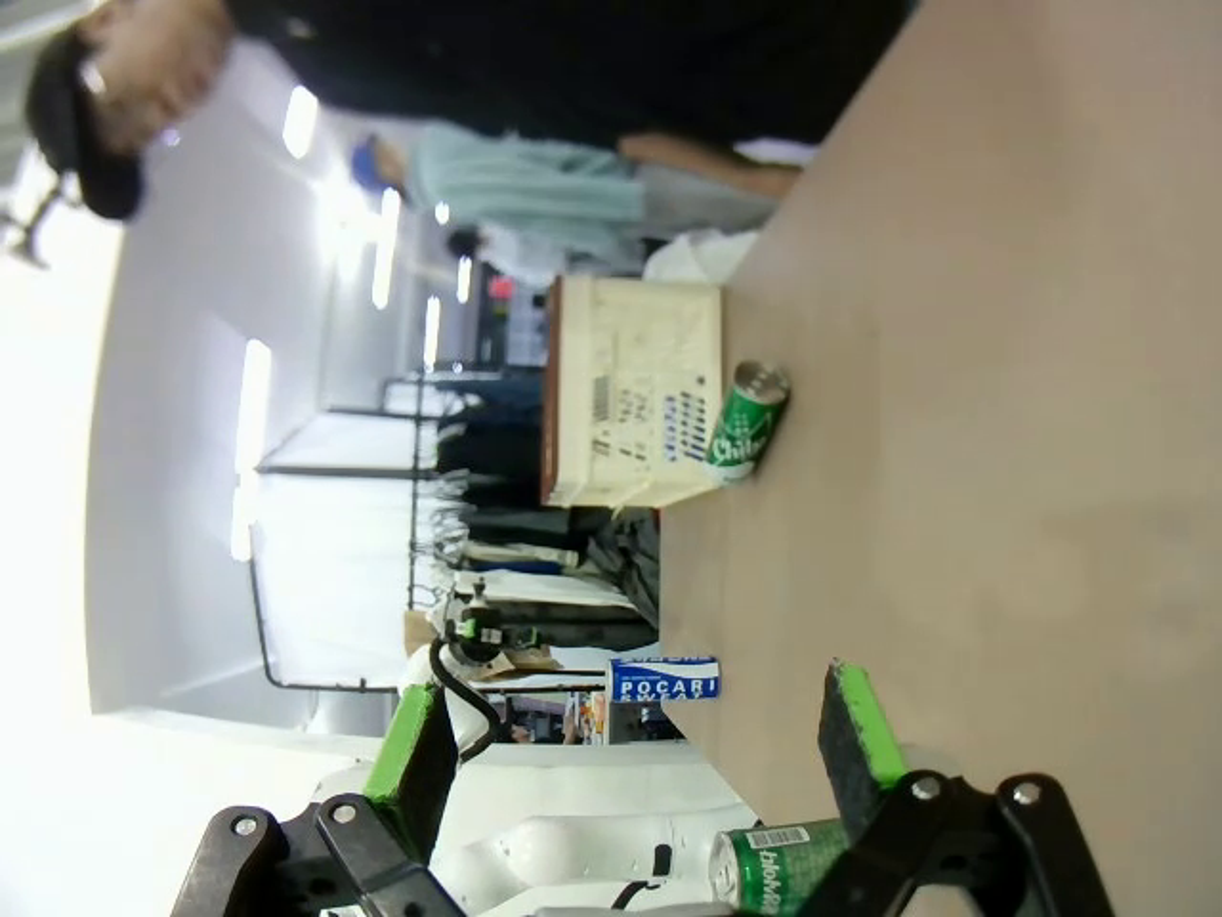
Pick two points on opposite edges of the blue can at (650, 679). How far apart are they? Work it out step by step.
True size ~ 13.2 cm
Edges: (607, 681), (718, 677)
Size in the image = sqrt((718 - 607)**2 + (681 - 677)**2) = 111 px
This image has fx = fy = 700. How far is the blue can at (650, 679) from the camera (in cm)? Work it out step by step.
Depth = focal length * true size / size in the image = 700 * 13.2 / 111 = 83.2 cm
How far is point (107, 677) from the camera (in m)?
1.912
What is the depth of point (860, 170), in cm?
47.0
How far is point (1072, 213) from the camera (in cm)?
25.3
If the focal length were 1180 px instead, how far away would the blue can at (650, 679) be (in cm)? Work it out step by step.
Depth = focal length * true size / size in the image = 1180 * 13.2 / 111 = 140.3 cm
